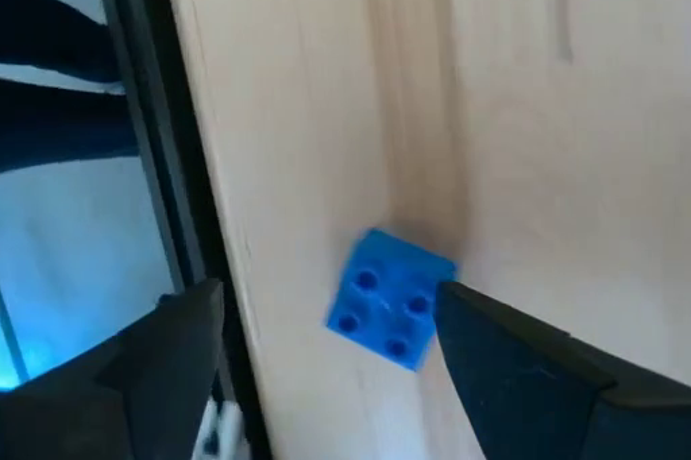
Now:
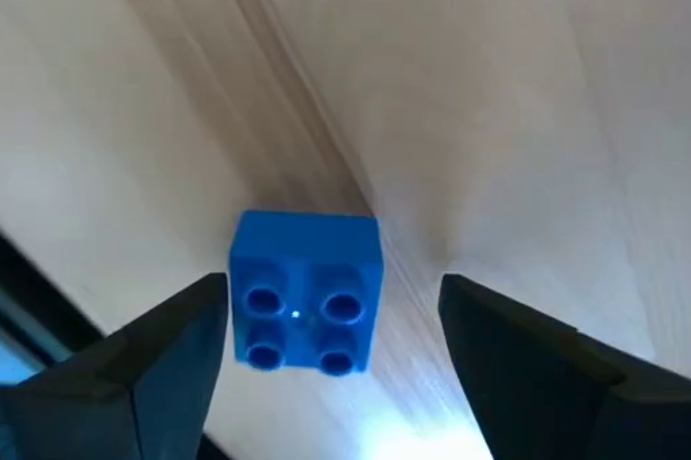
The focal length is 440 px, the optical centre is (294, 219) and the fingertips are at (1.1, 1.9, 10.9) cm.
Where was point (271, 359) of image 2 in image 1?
[351, 327]
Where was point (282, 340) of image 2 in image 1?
[364, 317]
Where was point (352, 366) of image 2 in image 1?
[407, 354]
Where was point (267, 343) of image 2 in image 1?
[354, 314]
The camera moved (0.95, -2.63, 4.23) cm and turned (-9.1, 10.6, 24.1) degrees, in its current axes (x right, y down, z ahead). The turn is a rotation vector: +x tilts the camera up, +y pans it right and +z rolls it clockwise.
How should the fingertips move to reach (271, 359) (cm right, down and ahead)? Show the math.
Same point in image 1: (351, 327)
Lens distortion: small
Without the rotation = (351, 327) rotated by (9.1, -10.6, -24.1) degrees = (295, 241)
Disparity in y = 241 - 359 = -118 px
Pixels from centre = 241 - 219 = 22 px
Depth = (focal length * move down - pixels from centre * move ahead) / disparity = (440 * (-2.63) - 22 * 4.23) / (-118) = (-1157.2 - 93.06) / (-118) = -1250.26 / (-118) = 10.6 cm
Right of the camera = (x - centre x) * depth / focal length = (271 - 294) * 10.6 / 440 = -0.6 cm
Down from the camera = (y - centre y) * depth / focal length = (359 - 219) * 10.6 / 440 = 3.4 cm
From the fingertips = (right, down, depth) - fingertips = (-0.6, 3.4, 10.6) - (1.1, 1.9, 10.9) = (-1.7, 1.5, -0.3) cm
Between the fingers? maybe
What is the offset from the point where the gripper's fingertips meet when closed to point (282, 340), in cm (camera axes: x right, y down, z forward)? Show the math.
Same point in image 1: (364, 317)
Lens distortion: small
Without the rotation = (364, 317) rotated by (9.1, -10.6, -24.1) degrees = (302, 227)
Disparity in y = 227 - 340 = -113 px
Pixels from centre = 227 - 219 = 8 px
Depth = (focal length * move down - pixels from centre * move ahead) / disparity = (440 * (-2.63) - 8 * 4.23) / (-113) = (-1157.2 - 33.84) / (-113) = -1191.04 / (-113) = 10.5 cm
Right of the camera = (x - centre x) * depth / focal length = (282 - 294) * 10.5 / 440 = -0.3 cm
Down from the camera = (y - centre y) * depth / focal length = (340 - 219) * 10.5 / 440 = 2.9 cm
From the fingertips = (right, down, depth) - fingertips = (-0.3, 2.9, 10.5) - (1.1, 1.9, 10.9) = (-1.4, 1.0, -0.4) cm
Between the fingers? yes
